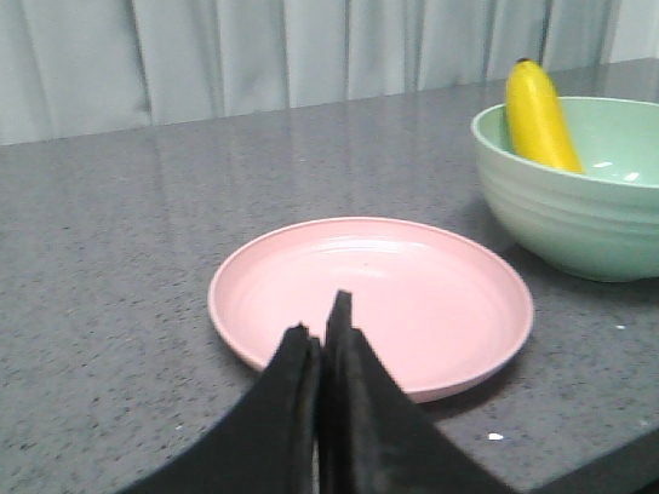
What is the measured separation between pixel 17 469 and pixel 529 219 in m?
0.320

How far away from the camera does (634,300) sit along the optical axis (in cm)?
39.6

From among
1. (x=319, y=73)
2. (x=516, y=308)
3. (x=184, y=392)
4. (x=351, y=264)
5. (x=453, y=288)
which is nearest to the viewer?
(x=184, y=392)

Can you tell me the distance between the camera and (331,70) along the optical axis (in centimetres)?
84.0

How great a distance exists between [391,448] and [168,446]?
0.242 m

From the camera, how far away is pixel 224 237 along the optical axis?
481mm

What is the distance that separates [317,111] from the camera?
812mm

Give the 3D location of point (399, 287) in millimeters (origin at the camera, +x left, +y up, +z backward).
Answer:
(-47, -28, -404)

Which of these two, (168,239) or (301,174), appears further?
(301,174)

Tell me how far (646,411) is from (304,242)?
0.783 feet

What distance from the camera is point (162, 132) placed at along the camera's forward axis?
729 millimetres

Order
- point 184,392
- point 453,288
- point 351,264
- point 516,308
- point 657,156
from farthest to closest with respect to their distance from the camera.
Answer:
point 657,156 > point 351,264 > point 453,288 > point 516,308 > point 184,392

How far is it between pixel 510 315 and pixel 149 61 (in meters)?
0.551

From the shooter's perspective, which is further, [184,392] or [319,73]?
[319,73]

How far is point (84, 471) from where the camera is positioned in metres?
0.278

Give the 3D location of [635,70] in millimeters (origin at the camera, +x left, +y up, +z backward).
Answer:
(-530, 306, -1031)

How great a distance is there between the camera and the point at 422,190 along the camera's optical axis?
1.861ft

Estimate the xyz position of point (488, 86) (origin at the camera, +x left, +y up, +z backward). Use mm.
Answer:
(-252, 254, -937)

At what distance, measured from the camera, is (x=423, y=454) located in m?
0.074

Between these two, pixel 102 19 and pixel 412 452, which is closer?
pixel 412 452

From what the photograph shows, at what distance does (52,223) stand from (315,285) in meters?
0.251

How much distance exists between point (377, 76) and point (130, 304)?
600mm

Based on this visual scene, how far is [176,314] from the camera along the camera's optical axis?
1.268 ft
